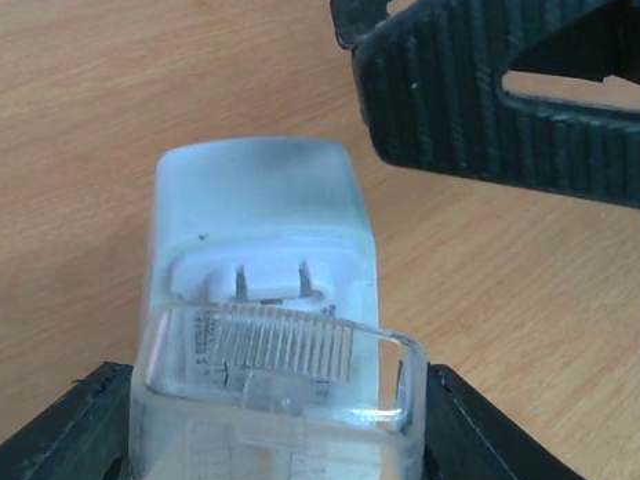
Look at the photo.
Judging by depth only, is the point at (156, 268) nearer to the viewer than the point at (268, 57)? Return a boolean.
true
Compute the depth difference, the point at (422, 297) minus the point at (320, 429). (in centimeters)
24.4 cm
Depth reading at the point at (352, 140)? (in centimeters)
40.4 cm
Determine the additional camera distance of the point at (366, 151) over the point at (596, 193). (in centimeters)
33.3 cm
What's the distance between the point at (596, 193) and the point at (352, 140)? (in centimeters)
34.6 cm
